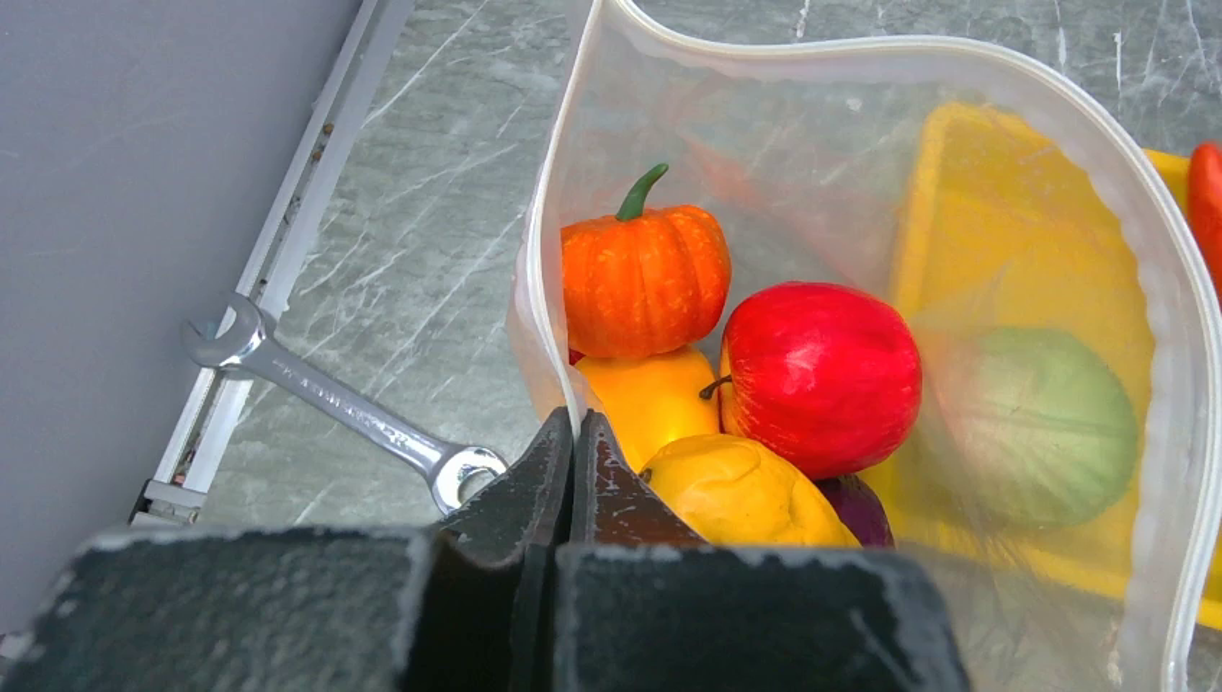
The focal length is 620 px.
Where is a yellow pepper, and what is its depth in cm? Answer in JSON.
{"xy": [649, 404], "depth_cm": 23.9}
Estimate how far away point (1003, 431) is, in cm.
28.5
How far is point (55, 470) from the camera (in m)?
0.322
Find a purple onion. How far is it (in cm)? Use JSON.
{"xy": [862, 508], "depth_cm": 23.6}
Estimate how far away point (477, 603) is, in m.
0.044
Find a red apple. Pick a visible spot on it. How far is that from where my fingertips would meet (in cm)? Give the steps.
Where the fingertips would meet: at (583, 423), depth: about 14.9 cm
Red apple: at (822, 376), depth: about 21.3 cm
Ahead = object depth - fingertip depth = 21.3 - 14.9 = 6.4 cm
Right of the fingertips: about 7.9 cm
Down from the fingertips: about -0.8 cm
Straight-line distance = sqrt(ahead^2 + right^2 + down^2) = sqrt(6.4^2 + 7.9^2 + (-0.8)^2) = 10.2 cm
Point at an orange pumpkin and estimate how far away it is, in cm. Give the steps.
Location: (644, 274)
Edge pixels: (637, 183), (655, 355)
Apparent span = sqrt((655 - 637)^2 + (355 - 183)^2) = 173 px
Physical span: about 6.7 cm
Depth = focal length * physical span / apparent span = 620 * 6.7 / 173 = 24.0 cm
